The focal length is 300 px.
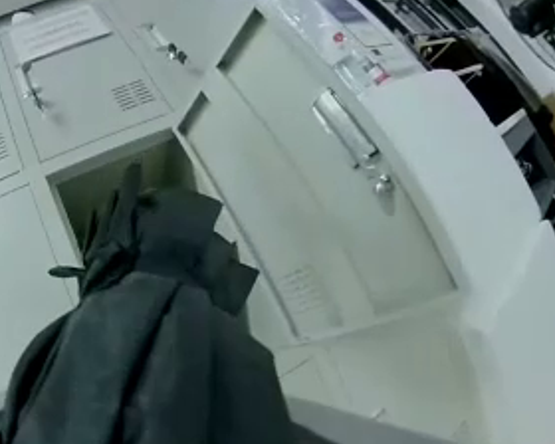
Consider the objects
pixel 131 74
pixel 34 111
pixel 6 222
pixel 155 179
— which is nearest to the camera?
pixel 6 222

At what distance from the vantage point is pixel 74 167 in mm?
406

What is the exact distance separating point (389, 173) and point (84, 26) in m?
0.674

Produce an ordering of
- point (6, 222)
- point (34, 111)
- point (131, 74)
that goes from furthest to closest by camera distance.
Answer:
1. point (131, 74)
2. point (34, 111)
3. point (6, 222)

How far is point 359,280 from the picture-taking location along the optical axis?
0.386 meters

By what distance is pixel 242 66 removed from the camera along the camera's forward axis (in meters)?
0.410

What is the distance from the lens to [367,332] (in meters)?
0.521

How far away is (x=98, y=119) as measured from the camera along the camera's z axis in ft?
1.466

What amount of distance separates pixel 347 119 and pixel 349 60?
50.4 centimetres

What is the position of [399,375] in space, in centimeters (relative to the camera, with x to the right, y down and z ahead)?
(22.9, 25.6, 52.2)

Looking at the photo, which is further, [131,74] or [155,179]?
[155,179]

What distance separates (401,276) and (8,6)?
5.940ft

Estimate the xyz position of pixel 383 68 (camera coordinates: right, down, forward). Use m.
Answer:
(0.297, -0.390, 0.796)

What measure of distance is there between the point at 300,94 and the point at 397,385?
0.488m

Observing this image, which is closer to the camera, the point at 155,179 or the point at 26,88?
the point at 26,88

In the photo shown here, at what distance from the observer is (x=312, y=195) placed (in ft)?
1.316

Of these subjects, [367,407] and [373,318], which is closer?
[373,318]

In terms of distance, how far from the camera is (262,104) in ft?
1.342

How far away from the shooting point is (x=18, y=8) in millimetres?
903

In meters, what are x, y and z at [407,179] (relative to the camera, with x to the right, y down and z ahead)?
(0.136, -0.044, 0.332)

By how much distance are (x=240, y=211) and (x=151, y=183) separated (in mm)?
314

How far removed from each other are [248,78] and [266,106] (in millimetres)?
50

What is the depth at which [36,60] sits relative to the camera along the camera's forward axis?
43.9 cm
